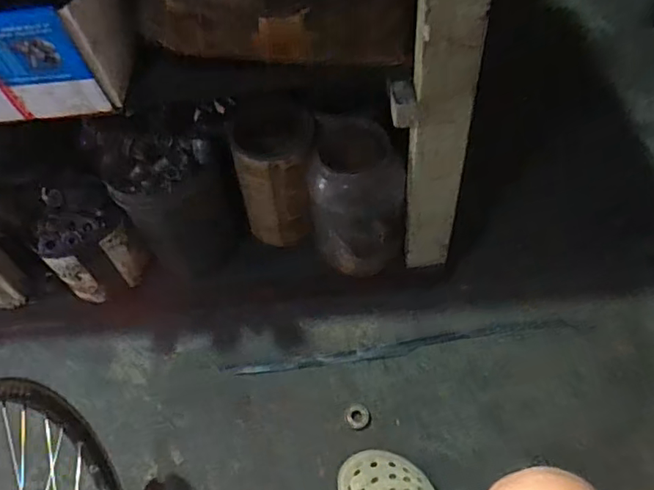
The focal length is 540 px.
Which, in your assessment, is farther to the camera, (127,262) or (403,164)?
(127,262)

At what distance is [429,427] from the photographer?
0.877 m

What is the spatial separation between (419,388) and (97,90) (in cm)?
65.7

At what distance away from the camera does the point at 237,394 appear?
908 millimetres

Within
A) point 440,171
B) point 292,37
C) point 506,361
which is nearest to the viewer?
point 292,37

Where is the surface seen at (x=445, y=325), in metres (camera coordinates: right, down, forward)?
(0.204, 0.138, 0.937)

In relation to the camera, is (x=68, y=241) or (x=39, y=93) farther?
(x=68, y=241)

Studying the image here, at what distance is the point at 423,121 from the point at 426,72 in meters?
0.067

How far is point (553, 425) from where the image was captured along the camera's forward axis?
860 mm

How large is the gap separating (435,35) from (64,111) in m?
0.454

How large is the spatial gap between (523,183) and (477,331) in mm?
495

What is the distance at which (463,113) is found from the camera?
2.135ft

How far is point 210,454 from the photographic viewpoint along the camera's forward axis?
871 millimetres

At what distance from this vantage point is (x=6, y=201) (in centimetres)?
94.5

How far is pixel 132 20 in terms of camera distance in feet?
2.169

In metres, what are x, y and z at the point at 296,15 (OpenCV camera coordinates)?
(-0.032, -0.240, 0.570)

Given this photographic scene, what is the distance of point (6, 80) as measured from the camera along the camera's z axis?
63.0cm

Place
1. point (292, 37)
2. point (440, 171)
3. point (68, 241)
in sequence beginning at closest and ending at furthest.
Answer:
1. point (292, 37)
2. point (440, 171)
3. point (68, 241)

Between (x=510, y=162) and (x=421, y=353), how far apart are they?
60.1 centimetres

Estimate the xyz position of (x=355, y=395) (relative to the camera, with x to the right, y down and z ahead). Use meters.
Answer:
(0.047, 0.252, 0.909)

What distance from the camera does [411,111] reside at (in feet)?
2.140

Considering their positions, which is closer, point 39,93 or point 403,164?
point 39,93

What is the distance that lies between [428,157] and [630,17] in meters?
0.998
